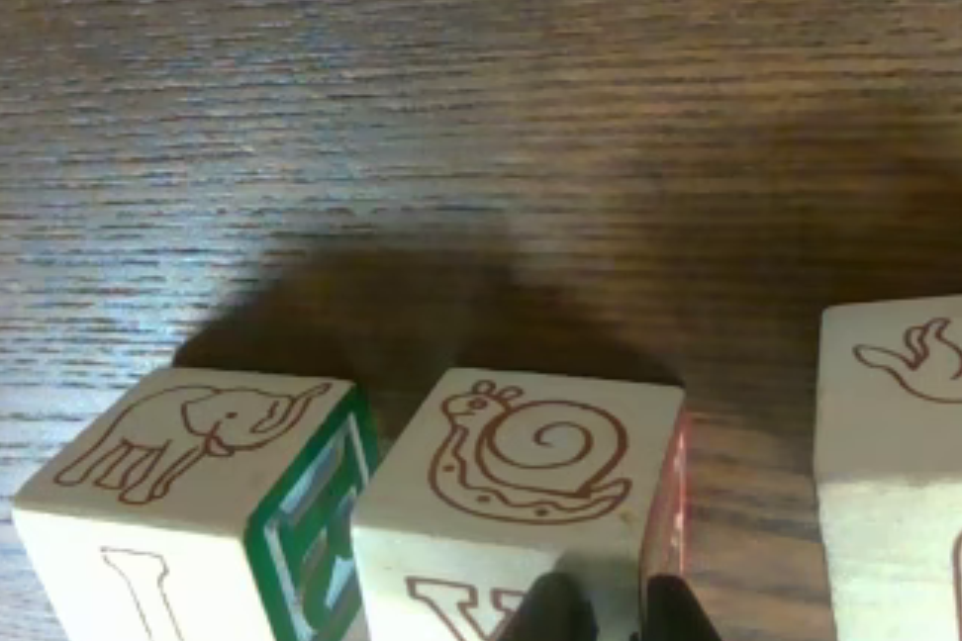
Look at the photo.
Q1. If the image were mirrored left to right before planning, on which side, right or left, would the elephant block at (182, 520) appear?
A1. right

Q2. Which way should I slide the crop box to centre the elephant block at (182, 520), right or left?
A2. left

